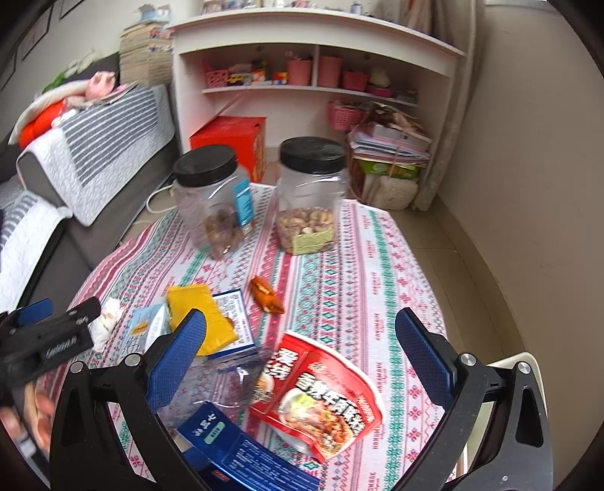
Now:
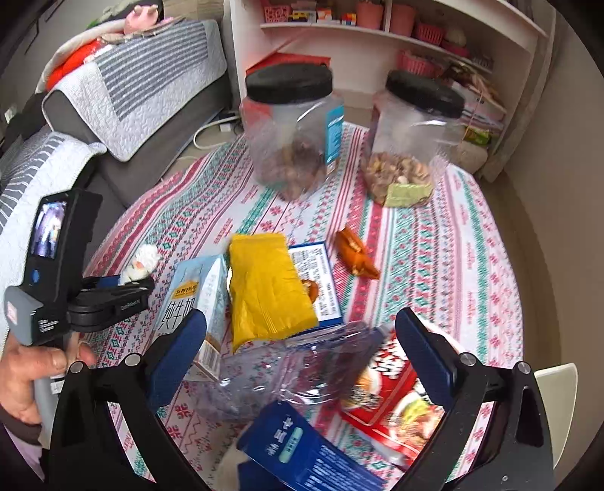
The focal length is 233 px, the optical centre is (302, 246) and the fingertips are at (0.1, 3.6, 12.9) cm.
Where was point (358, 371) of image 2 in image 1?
[258, 377]
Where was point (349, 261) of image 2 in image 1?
[261, 302]
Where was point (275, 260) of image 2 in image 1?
[202, 302]
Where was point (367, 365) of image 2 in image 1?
[262, 371]
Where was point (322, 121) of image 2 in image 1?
[230, 194]
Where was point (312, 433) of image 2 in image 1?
[236, 429]
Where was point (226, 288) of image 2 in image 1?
[169, 327]
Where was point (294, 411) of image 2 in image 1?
[218, 411]
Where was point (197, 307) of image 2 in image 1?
[154, 336]
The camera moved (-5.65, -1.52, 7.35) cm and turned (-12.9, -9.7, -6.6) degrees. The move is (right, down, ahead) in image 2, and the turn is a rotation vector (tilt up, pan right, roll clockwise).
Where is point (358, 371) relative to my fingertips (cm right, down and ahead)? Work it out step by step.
In image 1: (258, 377)
Lens distortion: too large to triangulate
Depth by eye ≈ 14.4 cm
Right of the camera ≈ 3.9 cm
Down from the camera ≈ 8.8 cm
Offset = (right, down, depth) - fingertips = (3.9, 8.8, 14.4) - (0.1, 3.6, 12.9) = (3.8, 5.2, 1.5) cm
Is that point where the fingertips would close? no
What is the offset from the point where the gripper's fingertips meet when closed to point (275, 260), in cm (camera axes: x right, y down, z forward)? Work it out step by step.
In image 1: (202, 302)
Lens distortion: too large to triangulate
Depth by eye ≈ 21.8 cm
Right of the camera = (x - centre x) · depth / focal length = (275 - 302) · 21.8 / 233 = -2.5 cm
Down from the camera = (y - centre y) · depth / focal length = (260 - 246) · 21.8 / 233 = 1.3 cm
Offset = (right, down, depth) - fingertips = (-2.5, 1.3, 21.8) - (0.1, 3.6, 12.9) = (-2.6, -2.3, 8.9) cm
Is that point where the fingertips would close? no
